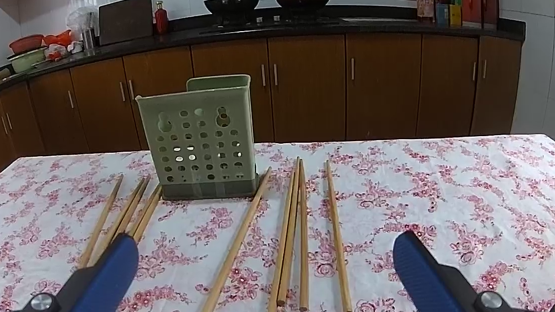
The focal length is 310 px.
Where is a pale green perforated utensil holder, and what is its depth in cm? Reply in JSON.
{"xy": [201, 139], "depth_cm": 35.1}
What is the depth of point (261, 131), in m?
1.584
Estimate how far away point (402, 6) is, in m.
1.758
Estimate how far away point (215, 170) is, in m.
0.371
